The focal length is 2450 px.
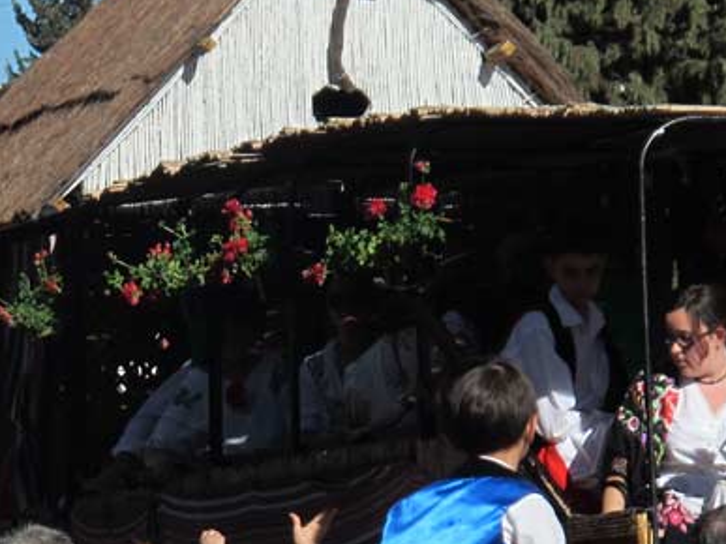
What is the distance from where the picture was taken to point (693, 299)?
30.3 feet

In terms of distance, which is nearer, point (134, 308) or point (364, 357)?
point (364, 357)

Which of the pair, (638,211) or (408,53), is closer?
(638,211)

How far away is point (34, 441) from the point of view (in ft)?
43.3

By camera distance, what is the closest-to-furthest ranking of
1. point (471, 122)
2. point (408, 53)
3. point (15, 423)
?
1. point (471, 122)
2. point (15, 423)
3. point (408, 53)

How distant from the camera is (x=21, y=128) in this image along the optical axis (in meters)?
21.6

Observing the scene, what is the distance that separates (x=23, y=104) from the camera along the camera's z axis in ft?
75.1

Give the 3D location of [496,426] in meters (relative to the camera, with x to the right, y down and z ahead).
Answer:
(0.30, 0.35, 5.58)

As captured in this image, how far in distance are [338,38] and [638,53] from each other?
145 inches

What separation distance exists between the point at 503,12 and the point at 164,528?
14.9 meters

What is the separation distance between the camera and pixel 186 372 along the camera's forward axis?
39.4ft

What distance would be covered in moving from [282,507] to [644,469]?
7.23 feet

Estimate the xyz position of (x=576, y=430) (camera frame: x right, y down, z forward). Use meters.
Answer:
(0.85, 0.63, 9.76)

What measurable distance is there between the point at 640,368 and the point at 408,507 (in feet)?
15.2

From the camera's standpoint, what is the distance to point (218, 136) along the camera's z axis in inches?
1012

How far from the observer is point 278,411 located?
11423mm

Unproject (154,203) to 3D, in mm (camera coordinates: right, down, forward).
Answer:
(-1053, -347, 12370)

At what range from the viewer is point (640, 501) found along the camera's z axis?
9126 millimetres

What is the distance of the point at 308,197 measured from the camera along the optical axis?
436 inches

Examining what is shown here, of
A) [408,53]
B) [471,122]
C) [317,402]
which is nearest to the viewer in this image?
[471,122]

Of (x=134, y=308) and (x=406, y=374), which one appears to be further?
(x=134, y=308)

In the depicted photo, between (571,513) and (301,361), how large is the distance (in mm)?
2128

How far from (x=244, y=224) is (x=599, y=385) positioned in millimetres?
1950
